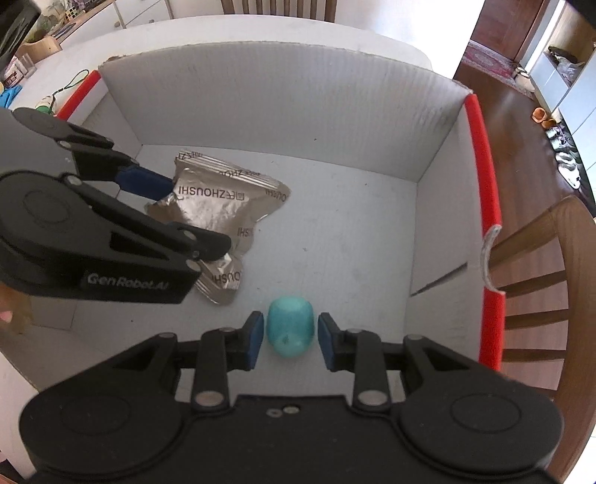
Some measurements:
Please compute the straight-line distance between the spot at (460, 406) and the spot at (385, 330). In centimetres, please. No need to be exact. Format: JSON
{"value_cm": 14}
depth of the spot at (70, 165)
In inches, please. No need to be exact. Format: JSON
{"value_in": 3}
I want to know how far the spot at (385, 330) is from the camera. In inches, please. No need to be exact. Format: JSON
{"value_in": 7}
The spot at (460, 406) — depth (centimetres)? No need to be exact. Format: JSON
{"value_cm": 5}
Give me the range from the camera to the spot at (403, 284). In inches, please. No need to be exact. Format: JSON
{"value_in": 8}
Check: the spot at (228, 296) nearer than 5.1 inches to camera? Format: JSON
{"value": false}
